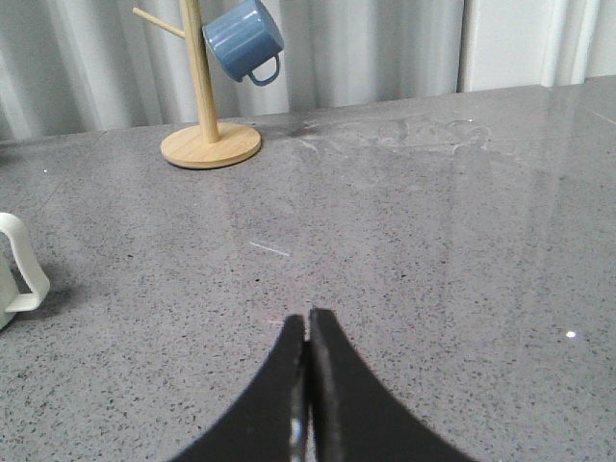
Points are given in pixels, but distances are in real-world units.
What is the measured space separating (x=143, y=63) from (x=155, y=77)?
2.5cm

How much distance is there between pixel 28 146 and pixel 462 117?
2.007 feet

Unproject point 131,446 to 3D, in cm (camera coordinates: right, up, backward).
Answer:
(-9.5, -11.8, -25.0)

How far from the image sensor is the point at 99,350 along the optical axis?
0.314 meters

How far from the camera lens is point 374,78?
28.87 inches

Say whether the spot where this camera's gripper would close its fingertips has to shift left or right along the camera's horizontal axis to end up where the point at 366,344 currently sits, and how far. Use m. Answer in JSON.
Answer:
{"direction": "right", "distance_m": 0.034}

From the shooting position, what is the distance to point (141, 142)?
65.8 cm

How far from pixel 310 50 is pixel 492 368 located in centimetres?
55.7

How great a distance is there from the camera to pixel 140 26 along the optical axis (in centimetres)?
66.9

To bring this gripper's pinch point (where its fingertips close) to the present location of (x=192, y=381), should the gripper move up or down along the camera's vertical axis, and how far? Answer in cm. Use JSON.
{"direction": "down", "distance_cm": 6.5}

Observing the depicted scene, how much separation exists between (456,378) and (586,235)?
195 mm

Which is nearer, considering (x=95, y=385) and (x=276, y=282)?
(x=95, y=385)

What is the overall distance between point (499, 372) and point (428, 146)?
34.5 centimetres

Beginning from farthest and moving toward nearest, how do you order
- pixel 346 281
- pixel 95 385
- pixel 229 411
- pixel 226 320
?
1. pixel 346 281
2. pixel 226 320
3. pixel 95 385
4. pixel 229 411

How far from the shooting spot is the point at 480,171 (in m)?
0.497

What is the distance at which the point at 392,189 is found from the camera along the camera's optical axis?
1.574 feet

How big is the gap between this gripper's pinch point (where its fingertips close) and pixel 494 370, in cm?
19.5

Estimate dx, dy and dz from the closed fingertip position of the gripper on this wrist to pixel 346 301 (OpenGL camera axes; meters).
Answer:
(0.024, -0.025, -0.217)

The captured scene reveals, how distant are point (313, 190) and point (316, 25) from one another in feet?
1.041

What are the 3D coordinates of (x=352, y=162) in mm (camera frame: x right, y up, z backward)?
(47, 68, -545)

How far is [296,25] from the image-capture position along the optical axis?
2.244ft

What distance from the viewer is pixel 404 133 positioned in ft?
2.004

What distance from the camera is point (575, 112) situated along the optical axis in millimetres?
626

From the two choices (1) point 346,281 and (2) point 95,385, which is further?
(1) point 346,281

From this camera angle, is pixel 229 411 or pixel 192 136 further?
pixel 192 136

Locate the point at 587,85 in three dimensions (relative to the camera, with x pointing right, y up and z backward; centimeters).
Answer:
(41.9, 20.7, -72.3)

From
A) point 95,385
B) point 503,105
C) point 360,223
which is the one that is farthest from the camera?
point 503,105
